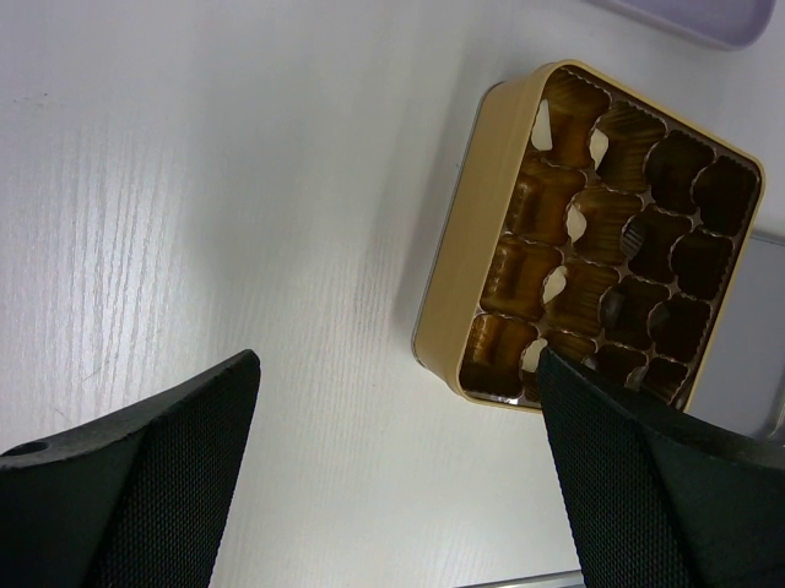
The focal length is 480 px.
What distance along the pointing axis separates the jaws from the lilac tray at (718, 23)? about 270 mm
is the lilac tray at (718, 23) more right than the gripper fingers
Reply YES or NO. YES
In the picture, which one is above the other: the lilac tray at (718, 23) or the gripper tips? the lilac tray at (718, 23)
